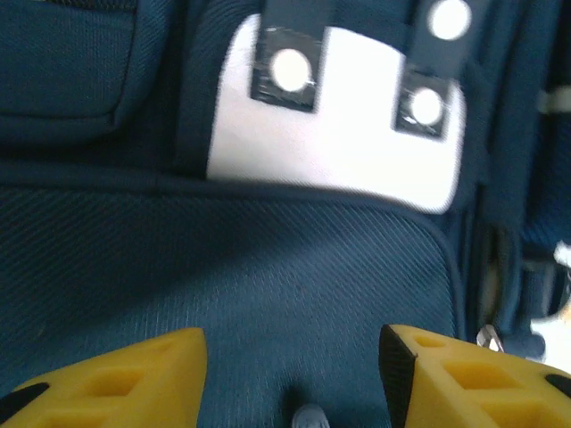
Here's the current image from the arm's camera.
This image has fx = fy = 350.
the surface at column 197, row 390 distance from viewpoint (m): 0.085
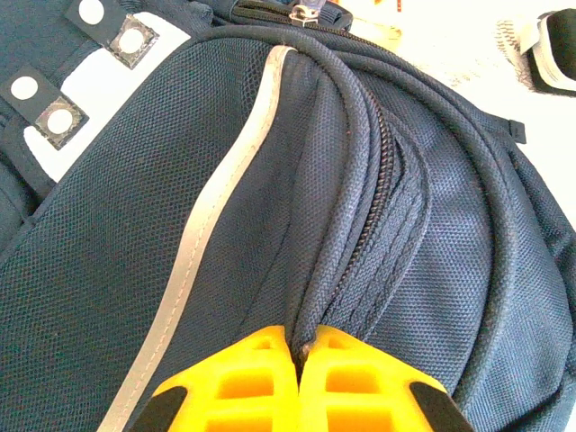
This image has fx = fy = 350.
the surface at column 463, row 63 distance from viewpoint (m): 0.341
